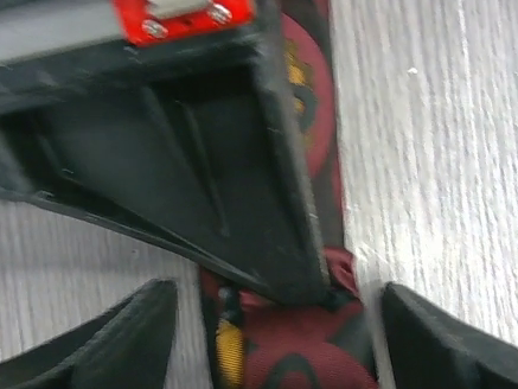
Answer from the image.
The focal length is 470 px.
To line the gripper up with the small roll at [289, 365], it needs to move 0.3 centimeters right.
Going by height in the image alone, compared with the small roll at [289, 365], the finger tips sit higher.
